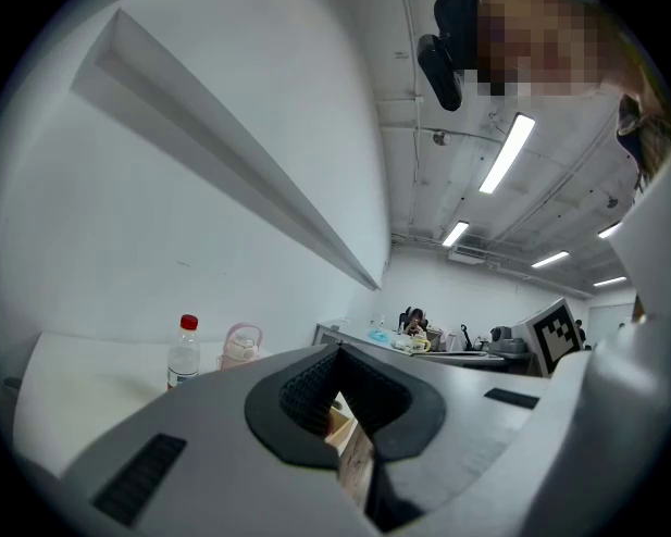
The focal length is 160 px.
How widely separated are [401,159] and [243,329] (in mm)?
2609

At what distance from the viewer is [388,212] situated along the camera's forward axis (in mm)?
3092

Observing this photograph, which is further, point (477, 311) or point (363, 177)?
point (477, 311)

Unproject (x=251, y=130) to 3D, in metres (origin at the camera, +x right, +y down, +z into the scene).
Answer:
(-0.254, -0.413, 0.375)

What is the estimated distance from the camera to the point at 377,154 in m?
1.643

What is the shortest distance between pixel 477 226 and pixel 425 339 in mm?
3367

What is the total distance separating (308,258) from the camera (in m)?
1.115

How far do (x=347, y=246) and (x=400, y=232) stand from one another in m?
3.250

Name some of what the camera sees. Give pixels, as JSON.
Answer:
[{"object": "holder", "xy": [342, 421]}]

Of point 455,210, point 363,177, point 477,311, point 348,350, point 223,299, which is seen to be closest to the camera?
point 348,350

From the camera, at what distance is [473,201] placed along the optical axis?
92.66 inches

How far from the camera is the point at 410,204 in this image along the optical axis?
2884 millimetres

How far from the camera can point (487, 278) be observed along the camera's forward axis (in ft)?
12.309

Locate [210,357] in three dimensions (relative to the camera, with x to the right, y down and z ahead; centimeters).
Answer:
(-43.5, 31.0, 45.3)

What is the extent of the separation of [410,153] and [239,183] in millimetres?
2242

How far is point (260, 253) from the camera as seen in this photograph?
0.738m

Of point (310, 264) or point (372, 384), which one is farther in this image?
point (310, 264)

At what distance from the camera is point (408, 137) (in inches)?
62.66
